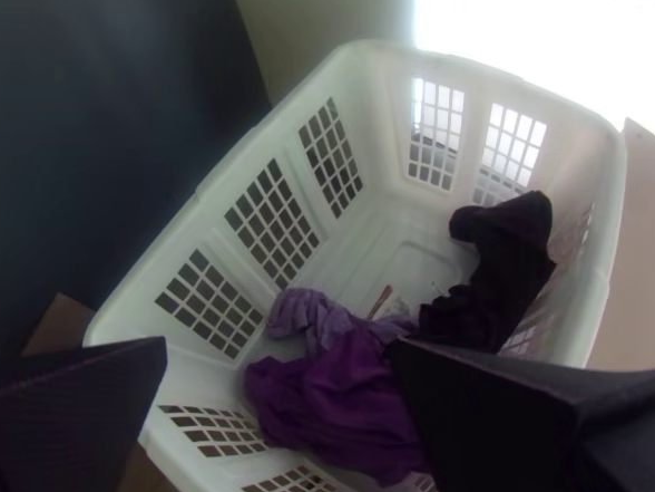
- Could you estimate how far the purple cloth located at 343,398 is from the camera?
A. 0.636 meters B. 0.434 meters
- B
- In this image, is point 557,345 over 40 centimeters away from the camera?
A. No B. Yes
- A
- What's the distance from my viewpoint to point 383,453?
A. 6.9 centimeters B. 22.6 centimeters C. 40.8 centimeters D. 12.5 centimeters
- C
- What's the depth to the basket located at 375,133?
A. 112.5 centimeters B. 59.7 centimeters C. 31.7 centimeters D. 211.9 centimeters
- B
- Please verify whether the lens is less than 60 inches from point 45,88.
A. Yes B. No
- A
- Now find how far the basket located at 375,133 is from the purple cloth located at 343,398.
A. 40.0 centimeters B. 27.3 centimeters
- A
